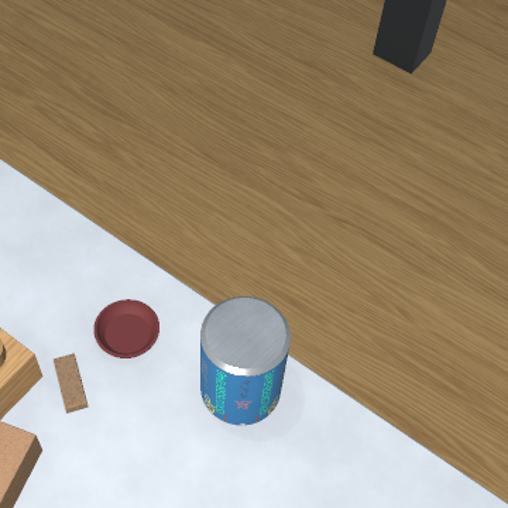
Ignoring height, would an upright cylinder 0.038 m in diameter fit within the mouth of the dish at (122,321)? yes
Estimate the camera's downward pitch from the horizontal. around 56 degrees
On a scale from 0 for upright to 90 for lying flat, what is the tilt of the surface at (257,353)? around 90 degrees
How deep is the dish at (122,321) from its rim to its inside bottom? around 0.011 m
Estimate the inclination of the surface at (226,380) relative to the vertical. around 0 degrees
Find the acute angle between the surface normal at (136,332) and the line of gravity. around 0 degrees
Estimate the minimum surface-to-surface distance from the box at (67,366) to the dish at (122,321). around 0.023 m
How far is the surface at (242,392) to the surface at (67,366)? around 0.179 m
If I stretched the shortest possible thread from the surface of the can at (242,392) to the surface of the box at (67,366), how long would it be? around 0.103 m
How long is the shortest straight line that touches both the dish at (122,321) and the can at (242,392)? around 0.053 m
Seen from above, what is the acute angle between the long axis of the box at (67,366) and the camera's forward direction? around 24 degrees
